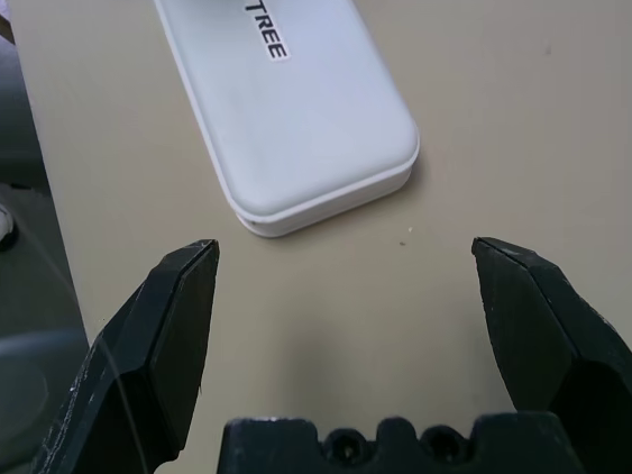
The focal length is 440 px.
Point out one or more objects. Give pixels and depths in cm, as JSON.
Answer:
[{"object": "case", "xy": [296, 106], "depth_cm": 19.1}]

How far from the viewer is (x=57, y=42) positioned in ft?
0.759

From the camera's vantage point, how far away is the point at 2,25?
3.453 ft

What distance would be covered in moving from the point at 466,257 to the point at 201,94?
13.9 centimetres

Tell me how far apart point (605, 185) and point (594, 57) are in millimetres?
71

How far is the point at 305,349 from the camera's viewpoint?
0.625ft

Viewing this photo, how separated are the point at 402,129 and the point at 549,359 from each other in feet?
0.416

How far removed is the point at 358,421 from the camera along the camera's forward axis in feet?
0.600

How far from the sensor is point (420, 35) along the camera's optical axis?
228 mm

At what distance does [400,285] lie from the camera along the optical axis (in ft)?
0.645

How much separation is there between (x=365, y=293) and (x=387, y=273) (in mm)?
14

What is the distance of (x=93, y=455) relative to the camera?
0.219 ft

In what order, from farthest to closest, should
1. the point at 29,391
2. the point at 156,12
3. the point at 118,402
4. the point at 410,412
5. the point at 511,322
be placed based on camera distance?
1. the point at 29,391
2. the point at 156,12
3. the point at 410,412
4. the point at 511,322
5. the point at 118,402

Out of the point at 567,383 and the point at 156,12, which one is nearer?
the point at 567,383

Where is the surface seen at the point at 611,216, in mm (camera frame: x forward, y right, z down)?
(203, 137, -10)

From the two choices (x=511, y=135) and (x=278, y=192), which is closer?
(x=278, y=192)

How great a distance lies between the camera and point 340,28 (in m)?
0.205

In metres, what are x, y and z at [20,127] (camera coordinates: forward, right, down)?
(0.387, -0.263, -0.098)
